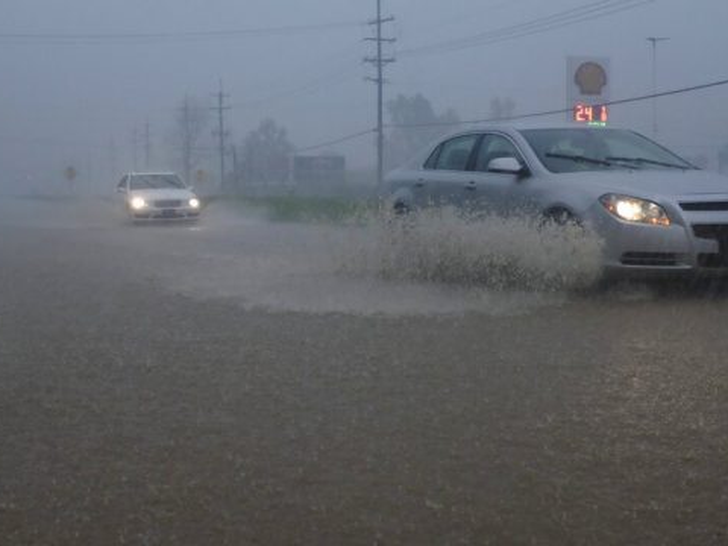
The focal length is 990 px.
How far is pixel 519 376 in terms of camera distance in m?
4.84

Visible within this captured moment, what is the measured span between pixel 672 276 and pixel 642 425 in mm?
3466

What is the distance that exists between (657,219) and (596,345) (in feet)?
6.01

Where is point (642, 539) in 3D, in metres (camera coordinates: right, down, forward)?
(0.79, 0.76, 2.79)

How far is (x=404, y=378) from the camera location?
486cm

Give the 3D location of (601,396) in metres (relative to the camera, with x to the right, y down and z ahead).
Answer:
(1.07, 0.56, 4.41)

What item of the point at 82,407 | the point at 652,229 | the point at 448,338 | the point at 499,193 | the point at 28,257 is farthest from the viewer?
the point at 28,257

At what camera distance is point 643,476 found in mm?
3315

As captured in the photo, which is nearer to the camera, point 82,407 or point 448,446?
point 448,446

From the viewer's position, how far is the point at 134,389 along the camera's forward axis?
15.6 feet

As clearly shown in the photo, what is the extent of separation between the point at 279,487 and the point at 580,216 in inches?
184

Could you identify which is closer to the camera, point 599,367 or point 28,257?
point 599,367

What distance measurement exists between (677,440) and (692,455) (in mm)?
189

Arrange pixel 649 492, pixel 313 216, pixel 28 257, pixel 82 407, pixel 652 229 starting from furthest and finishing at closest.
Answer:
pixel 313 216, pixel 28 257, pixel 652 229, pixel 82 407, pixel 649 492

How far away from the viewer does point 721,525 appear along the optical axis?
9.43ft

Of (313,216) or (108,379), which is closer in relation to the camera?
(108,379)

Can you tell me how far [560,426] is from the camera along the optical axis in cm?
393

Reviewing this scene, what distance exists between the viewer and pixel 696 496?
3.12m

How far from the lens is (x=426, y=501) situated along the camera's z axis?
10.2ft

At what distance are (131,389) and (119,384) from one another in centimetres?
14

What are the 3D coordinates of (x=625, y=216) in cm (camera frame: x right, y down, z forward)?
(191, -41, 715)

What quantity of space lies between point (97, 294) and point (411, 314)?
312cm

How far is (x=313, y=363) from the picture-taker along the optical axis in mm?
5287
